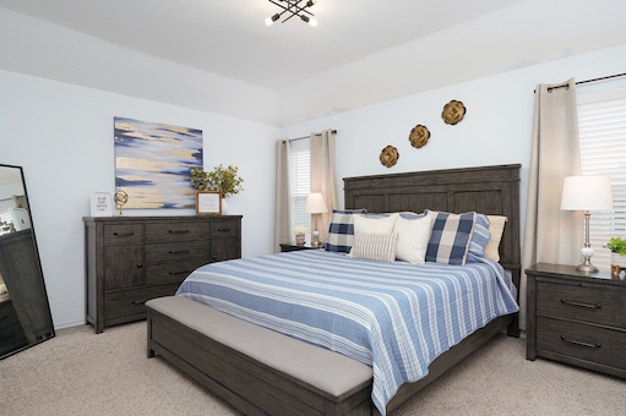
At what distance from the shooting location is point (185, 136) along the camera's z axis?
468 cm

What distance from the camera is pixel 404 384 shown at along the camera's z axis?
6.24ft

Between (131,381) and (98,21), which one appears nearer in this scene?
(131,381)

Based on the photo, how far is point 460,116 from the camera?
3.70 m

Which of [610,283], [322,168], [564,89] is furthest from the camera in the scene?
[322,168]

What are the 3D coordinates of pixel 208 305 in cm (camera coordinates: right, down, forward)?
(-76, 71, 272)

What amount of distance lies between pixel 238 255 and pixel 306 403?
3.19 metres

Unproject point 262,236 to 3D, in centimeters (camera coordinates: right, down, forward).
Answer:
(-74, 43, 552)

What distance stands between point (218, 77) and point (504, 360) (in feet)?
13.7

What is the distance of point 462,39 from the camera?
3.23m

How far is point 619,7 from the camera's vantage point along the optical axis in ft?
8.22

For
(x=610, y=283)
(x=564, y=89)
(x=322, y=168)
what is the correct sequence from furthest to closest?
(x=322, y=168) > (x=564, y=89) > (x=610, y=283)

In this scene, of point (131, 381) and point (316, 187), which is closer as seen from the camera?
point (131, 381)

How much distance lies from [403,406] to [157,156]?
3756mm

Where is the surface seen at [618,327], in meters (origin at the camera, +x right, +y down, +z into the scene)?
(2.01, 0.79, 2.31)

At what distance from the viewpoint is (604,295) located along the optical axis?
2370 mm

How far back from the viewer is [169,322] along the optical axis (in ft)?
8.57

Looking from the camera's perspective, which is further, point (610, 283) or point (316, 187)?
point (316, 187)

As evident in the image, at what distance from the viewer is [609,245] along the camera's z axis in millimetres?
2490

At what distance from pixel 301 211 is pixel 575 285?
11.9 feet

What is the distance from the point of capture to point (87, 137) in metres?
3.95

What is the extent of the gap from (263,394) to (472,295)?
1.56 m

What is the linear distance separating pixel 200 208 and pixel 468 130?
3201mm
